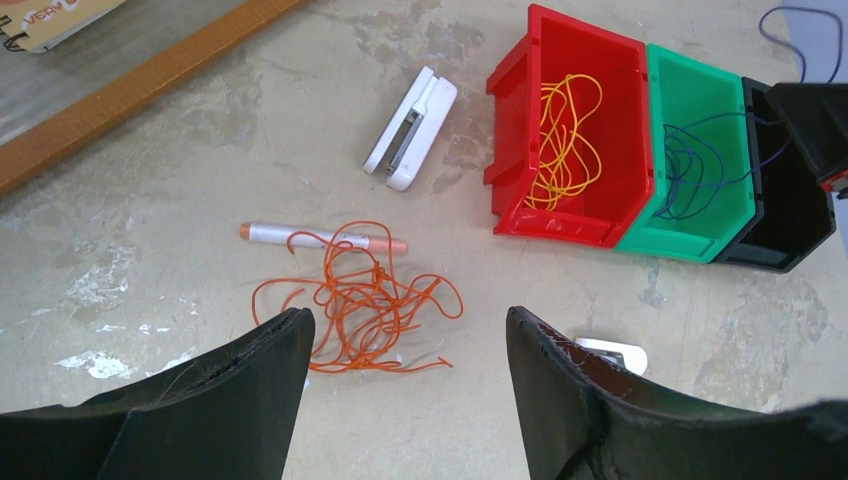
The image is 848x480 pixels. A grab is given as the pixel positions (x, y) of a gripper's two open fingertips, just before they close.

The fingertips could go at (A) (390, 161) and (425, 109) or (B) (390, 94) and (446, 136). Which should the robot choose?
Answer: B

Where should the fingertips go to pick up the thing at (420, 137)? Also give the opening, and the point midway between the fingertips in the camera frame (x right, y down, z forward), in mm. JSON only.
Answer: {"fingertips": [[378, 114], [437, 153]], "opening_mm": 59, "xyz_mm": [-19, -92, 362]}

